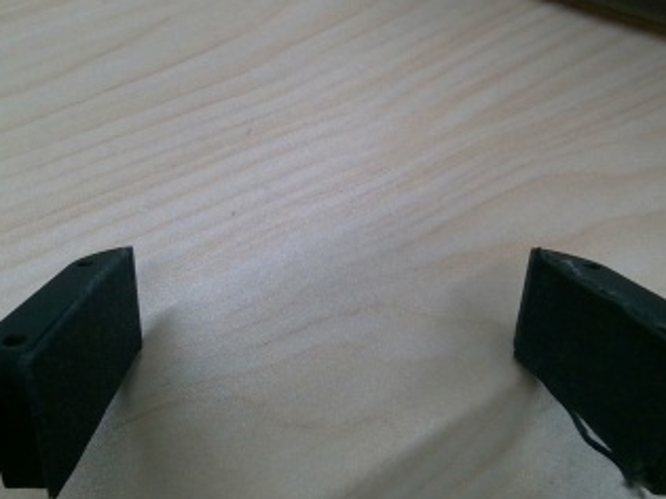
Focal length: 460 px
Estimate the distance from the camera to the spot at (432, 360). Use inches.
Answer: 4.0 inches.
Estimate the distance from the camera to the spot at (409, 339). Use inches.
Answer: 4.1 inches.
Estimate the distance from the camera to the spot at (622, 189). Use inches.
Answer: 5.0 inches.
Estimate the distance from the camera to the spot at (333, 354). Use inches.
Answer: 4.0 inches.
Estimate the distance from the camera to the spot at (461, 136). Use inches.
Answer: 5.2 inches.
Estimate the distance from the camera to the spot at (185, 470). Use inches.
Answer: 3.5 inches.
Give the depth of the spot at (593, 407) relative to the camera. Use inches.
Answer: 2.9 inches.
